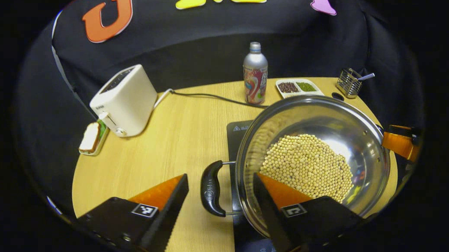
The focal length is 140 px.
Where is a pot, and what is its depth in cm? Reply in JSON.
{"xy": [318, 115], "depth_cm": 19.2}
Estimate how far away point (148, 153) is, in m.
0.245
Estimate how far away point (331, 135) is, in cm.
19.5
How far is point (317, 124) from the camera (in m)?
0.202
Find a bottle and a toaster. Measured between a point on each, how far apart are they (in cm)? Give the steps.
Bottle: at (254, 65), depth ~ 23.9 cm
Toaster: at (123, 100), depth ~ 22.5 cm
Offset across the image ~ 27.0 cm
Depth offset = 23.9 - 22.5 = 1.4 cm
Straight-line distance = sqrt(offset across the image**2 + depth offset**2) = sqrt(27.0**2 + 1.4**2) = 27.0 cm
